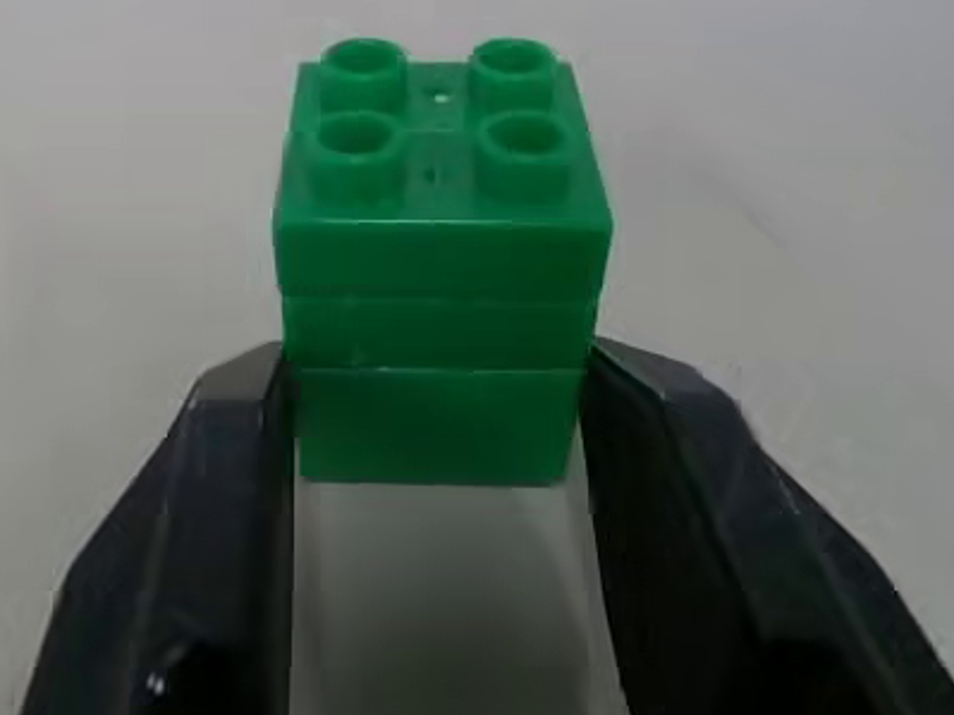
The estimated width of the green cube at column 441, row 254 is 3.1 cm.
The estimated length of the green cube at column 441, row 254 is 4.7 cm.
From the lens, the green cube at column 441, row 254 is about 8.8 cm away.
